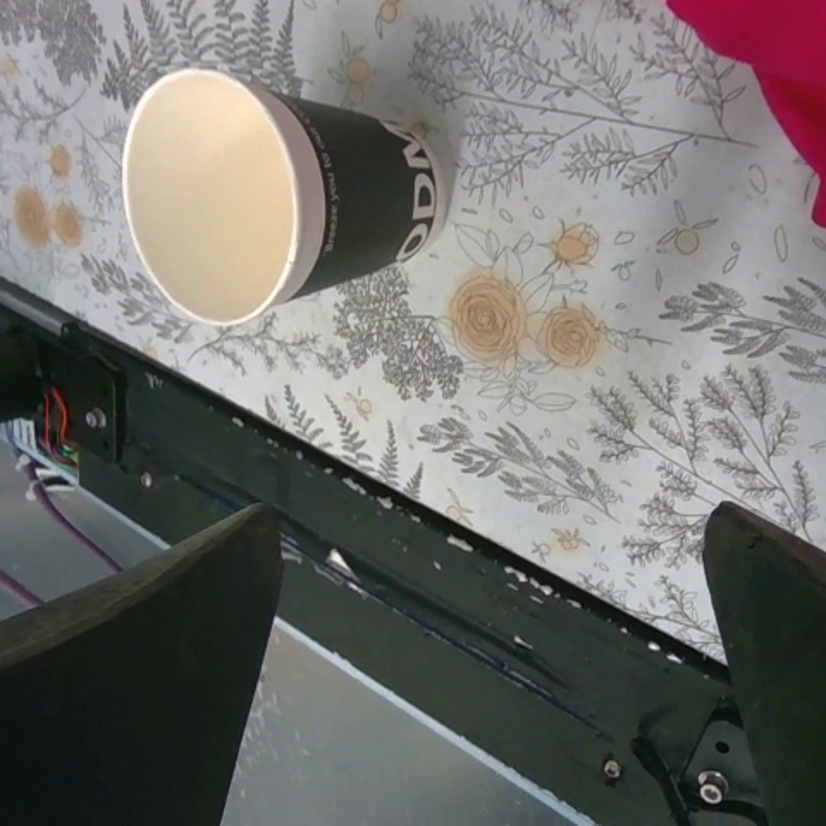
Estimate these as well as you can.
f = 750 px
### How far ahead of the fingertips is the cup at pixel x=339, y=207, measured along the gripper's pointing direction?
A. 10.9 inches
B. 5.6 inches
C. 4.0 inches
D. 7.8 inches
B. 5.6 inches

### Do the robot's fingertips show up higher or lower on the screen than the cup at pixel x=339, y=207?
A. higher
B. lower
B. lower

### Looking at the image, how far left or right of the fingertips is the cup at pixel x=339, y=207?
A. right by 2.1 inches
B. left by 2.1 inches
B. left by 2.1 inches

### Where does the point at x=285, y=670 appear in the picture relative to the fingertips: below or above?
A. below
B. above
A. below

